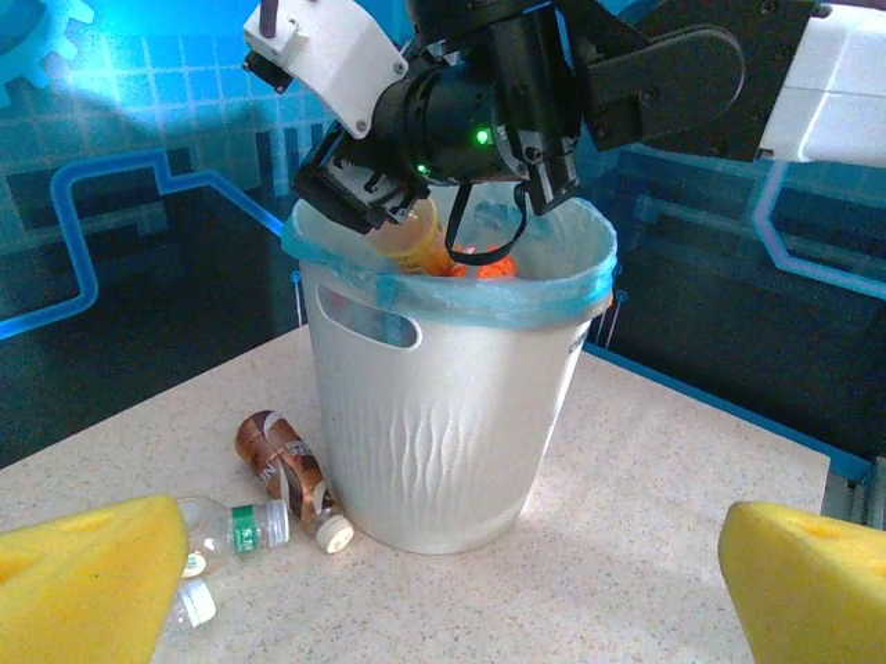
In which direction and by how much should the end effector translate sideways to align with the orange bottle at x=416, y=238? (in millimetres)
Roughly 26 millimetres to the left.
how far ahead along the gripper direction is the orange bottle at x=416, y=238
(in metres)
0.305 metres or so.
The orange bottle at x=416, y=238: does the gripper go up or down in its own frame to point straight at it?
Move the gripper down.
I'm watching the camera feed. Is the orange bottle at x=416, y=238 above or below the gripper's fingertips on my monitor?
In the picture, the orange bottle at x=416, y=238 is above the gripper's fingertips.
